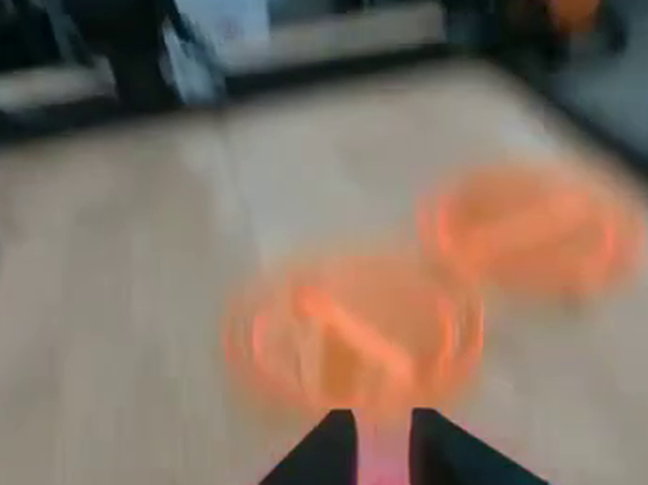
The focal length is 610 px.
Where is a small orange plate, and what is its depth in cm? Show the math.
Position in the image: (525, 226)
Edge pixels: (419, 224), (642, 234)
Apparent size = √((642 − 419)² + (234 − 224)²) = 223 px
Physical size ≈ 14.5 cm
Depth = focal length × physical size ÷ apparent size = 610 × 14.5 ÷ 223 = 39.7 cm
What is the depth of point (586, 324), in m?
0.344
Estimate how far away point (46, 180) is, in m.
0.503
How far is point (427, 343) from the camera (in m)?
0.341
